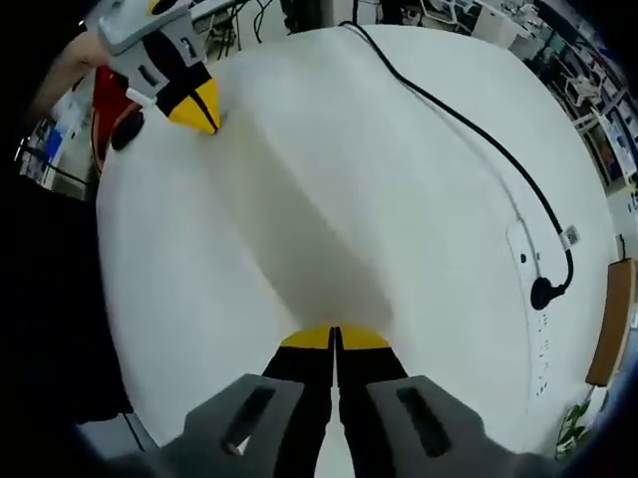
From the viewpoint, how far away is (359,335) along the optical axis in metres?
0.095

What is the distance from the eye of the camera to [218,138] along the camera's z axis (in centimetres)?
20.0

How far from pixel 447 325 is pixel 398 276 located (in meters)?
0.064

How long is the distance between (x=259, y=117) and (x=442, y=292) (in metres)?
0.256

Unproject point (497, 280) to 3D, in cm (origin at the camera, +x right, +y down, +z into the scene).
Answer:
(16.2, 4.5, 15.2)

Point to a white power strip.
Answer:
[537,333]

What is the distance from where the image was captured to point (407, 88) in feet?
0.684

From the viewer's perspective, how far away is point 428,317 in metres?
0.150

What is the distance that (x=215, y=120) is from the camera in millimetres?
150

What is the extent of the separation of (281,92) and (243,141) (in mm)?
85

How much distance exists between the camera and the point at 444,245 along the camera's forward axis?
0.535ft

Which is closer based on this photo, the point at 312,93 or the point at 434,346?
the point at 434,346

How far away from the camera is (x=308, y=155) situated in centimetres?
18.8

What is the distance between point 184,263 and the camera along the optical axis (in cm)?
16.9

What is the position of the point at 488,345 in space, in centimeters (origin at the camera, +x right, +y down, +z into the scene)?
(15.4, 10.8, 13.8)

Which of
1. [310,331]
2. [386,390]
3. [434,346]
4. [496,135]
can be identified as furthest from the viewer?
[496,135]

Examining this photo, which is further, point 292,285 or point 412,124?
point 412,124

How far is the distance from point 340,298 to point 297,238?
0.193 ft
